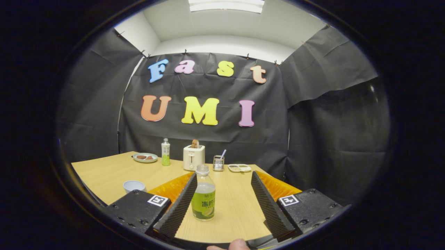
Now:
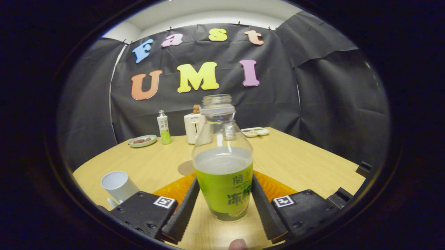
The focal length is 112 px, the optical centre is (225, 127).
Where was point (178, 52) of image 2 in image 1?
[187, 82]
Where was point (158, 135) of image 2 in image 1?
[159, 156]
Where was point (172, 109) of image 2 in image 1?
[174, 136]
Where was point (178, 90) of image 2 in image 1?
[182, 120]
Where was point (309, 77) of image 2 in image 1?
[300, 119]
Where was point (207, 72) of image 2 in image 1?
[209, 108]
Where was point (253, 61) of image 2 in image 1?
[252, 102]
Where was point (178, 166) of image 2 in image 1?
hidden
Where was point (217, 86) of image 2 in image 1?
[216, 123]
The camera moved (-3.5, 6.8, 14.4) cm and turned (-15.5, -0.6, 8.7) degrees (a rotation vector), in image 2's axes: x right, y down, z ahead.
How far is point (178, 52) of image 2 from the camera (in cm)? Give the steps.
Same point in image 1: (187, 82)
Lens distortion: too large to triangulate
Depth by eye ≈ 71.0 cm
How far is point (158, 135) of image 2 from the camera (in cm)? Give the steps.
Same point in image 1: (159, 156)
Lens distortion: too large to triangulate
Depth by eye ≈ 79.6 cm
